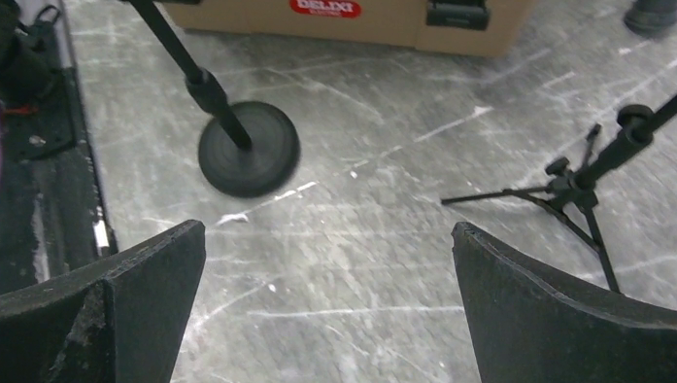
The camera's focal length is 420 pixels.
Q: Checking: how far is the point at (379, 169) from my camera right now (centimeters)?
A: It's roughly 45.3 centimeters from the lens.
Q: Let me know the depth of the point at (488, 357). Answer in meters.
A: Maybe 0.115 meters.
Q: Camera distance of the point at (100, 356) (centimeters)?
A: About 8.9 centimeters.
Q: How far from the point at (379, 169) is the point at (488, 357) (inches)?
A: roughly 13.6 inches
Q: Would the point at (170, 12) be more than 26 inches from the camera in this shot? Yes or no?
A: no
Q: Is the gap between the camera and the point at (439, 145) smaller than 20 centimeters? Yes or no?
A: no
